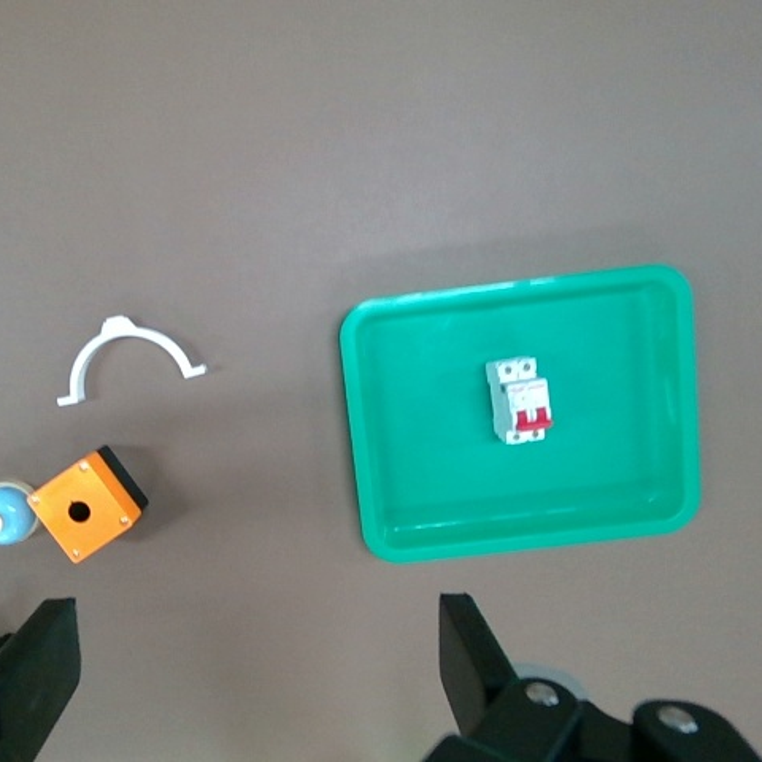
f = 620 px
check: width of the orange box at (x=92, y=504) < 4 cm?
no
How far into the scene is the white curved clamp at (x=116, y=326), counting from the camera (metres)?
0.601 m
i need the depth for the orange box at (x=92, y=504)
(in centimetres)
57.5 cm
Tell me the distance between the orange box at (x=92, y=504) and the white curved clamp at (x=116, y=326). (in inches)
6.8 in
